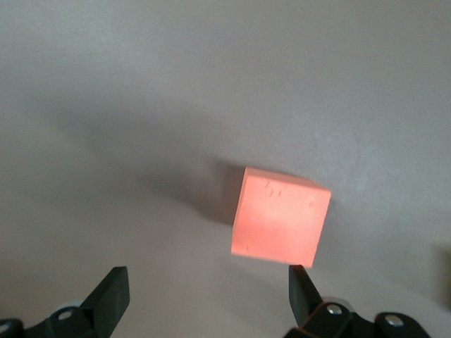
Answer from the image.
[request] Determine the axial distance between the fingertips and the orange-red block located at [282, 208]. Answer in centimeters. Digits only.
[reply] 3.7
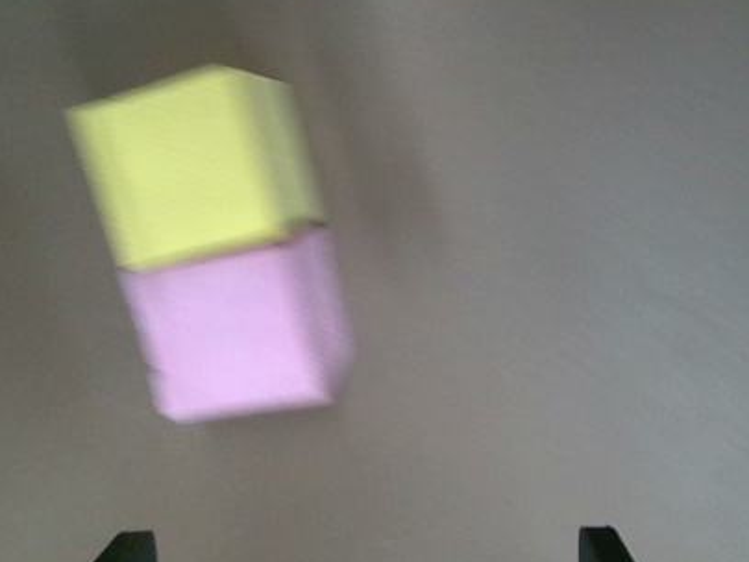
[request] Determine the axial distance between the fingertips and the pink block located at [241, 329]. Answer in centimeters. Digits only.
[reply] 10.2
